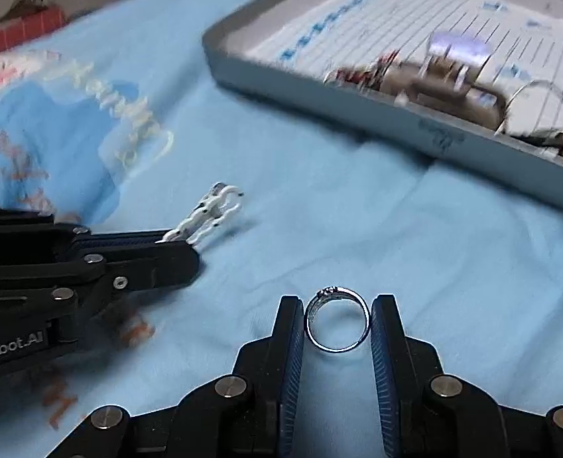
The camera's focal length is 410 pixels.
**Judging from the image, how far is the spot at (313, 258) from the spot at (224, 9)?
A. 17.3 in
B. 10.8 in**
B.

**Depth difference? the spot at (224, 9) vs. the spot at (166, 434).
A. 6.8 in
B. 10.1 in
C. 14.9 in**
B.

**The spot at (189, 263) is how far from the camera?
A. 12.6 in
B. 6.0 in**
B.

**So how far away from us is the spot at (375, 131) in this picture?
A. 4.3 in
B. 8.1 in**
B.

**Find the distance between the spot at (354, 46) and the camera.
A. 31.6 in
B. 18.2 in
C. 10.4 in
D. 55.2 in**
C.

